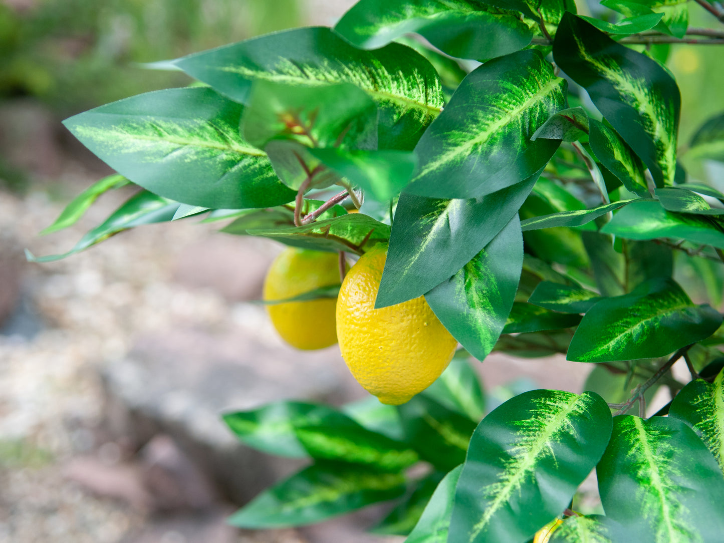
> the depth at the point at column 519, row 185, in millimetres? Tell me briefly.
Roughly 357 millimeters from the viewpoint.
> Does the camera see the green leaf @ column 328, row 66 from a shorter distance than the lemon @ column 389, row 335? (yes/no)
Yes.
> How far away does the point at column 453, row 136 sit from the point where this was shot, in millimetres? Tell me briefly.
335 millimeters or so.
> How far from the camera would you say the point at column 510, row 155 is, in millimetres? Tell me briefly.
348 millimeters, roughly.
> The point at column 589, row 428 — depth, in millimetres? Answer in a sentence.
I'd estimate 362 millimeters.
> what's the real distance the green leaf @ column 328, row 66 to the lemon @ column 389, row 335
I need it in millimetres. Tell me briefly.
Straight line: 133 millimeters.
